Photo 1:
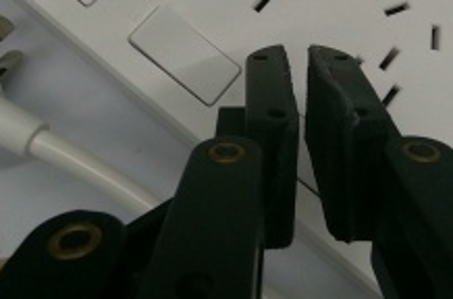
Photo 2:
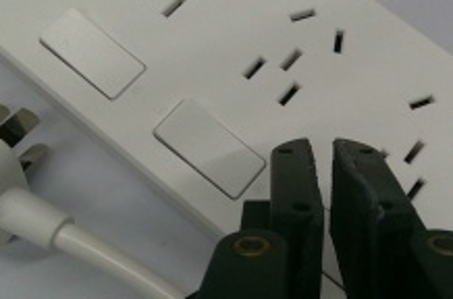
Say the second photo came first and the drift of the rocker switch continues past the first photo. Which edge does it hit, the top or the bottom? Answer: the top
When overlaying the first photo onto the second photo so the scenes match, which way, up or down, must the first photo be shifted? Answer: down
